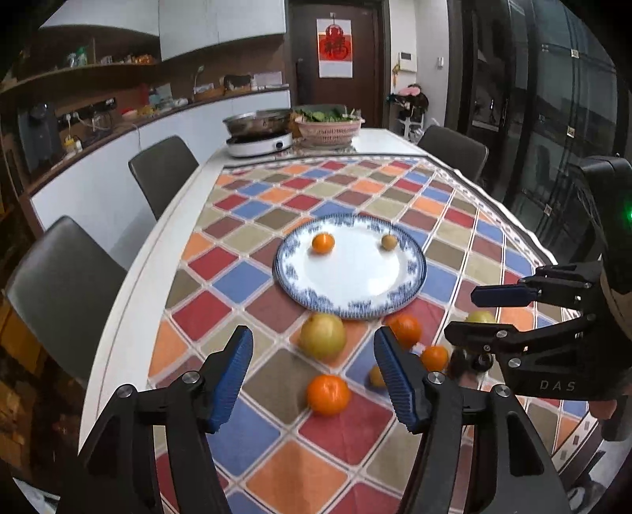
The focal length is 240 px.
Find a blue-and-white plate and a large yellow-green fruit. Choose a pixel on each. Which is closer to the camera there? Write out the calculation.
Blue-and-white plate: at (358, 280), depth ≈ 32.2 cm
Large yellow-green fruit: at (323, 334), depth ≈ 22.2 cm
Compare the depths: 22.2 < 32.2
Closer: large yellow-green fruit
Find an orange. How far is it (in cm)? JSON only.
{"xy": [328, 391], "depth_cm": 18.9}
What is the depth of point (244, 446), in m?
0.176
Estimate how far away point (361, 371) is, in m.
0.233
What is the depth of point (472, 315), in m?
0.231
